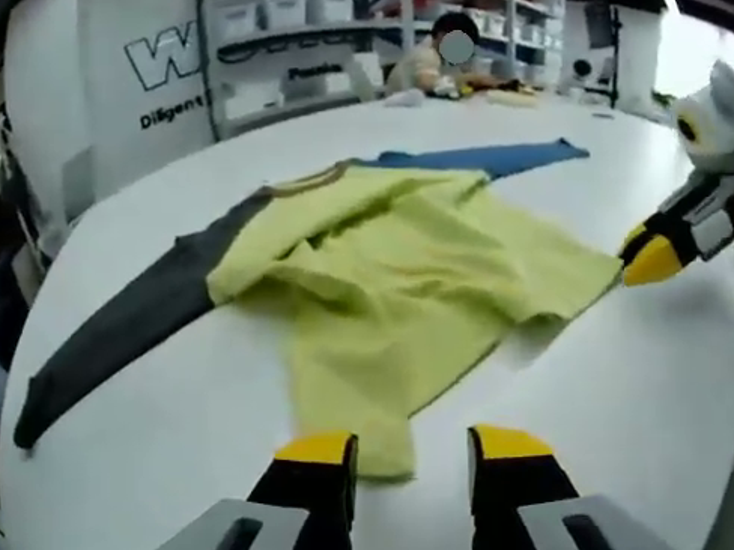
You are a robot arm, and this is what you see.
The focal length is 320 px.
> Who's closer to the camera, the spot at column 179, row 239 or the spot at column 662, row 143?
The spot at column 179, row 239, by the look of it.
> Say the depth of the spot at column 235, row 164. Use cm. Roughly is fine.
Looks like 59 cm.
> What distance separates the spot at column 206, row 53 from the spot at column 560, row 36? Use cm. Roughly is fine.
About 468 cm.
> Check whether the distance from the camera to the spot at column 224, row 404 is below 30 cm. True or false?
True
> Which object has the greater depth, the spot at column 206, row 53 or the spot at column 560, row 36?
The spot at column 560, row 36.
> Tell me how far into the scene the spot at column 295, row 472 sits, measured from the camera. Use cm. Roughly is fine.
Somewhere near 8 cm.
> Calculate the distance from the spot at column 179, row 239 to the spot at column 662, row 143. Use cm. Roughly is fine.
Roughly 125 cm.
